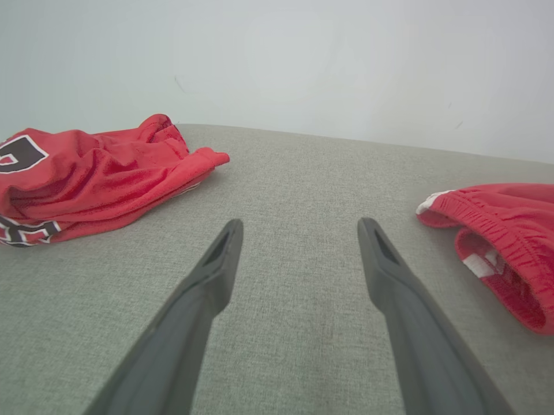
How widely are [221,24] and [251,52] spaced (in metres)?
0.070

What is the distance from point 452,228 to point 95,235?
30.8 cm

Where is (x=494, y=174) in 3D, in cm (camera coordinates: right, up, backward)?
(27.3, 4.2, -32.9)

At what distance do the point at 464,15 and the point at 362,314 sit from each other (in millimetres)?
549

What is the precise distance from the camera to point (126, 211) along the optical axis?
9.30 inches

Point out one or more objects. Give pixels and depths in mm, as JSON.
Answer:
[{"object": "jersey", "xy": [77, 173], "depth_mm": 222}]

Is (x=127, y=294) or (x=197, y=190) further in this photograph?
(x=197, y=190)

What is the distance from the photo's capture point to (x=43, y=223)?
22.1 cm

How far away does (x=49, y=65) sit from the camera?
63.2 centimetres

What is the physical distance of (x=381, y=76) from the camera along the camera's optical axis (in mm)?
523

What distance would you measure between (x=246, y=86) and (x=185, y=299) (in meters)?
0.576

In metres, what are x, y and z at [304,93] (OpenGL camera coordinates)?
(0.058, 0.228, -0.565)

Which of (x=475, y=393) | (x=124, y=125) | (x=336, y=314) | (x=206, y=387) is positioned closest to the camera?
(x=475, y=393)

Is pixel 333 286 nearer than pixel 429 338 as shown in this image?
No

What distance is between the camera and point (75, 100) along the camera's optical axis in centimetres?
66.4

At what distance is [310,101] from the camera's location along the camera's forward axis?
0.572 meters

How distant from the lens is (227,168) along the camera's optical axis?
1.063 ft

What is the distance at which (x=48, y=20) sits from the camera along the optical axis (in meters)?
0.581
